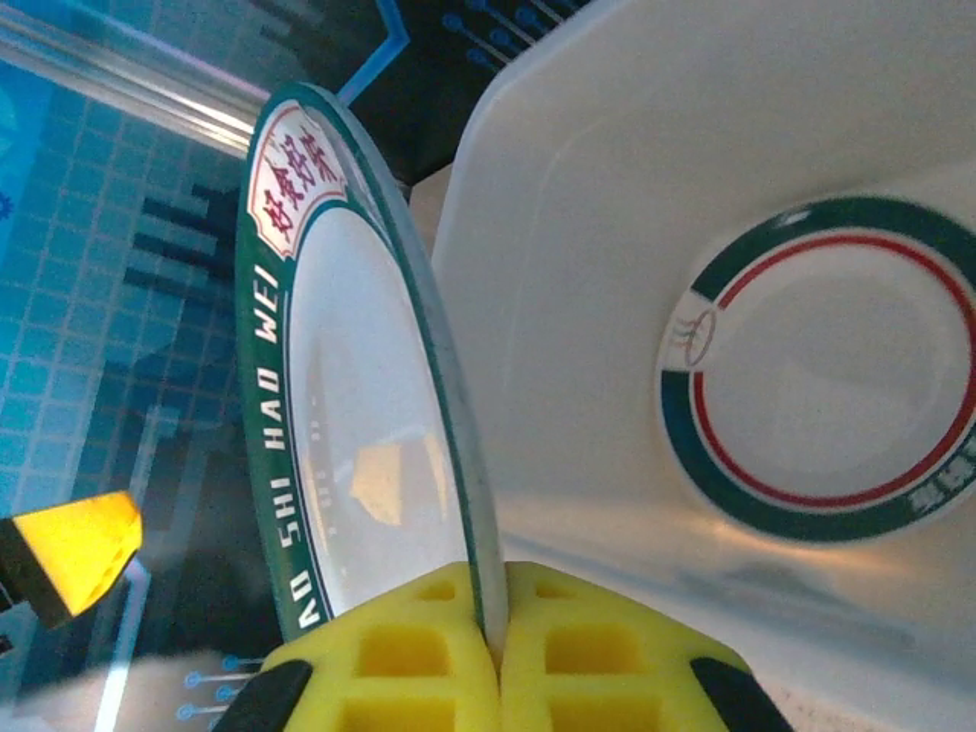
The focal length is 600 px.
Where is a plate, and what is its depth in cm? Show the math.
Position in the image: (818, 369)
Edges: (817, 203), (817, 540)
Size in the image = 540 - 203 = 337 px
True size ~ 17.3 cm
Distance from the camera = focal length * true size / size in the image = 600 * 17.3 / 337 = 30.8 cm
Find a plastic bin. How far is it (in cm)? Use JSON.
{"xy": [659, 125], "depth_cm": 29.3}
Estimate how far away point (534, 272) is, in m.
0.328
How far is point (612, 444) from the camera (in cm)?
35.3
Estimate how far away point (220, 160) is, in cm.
72.6
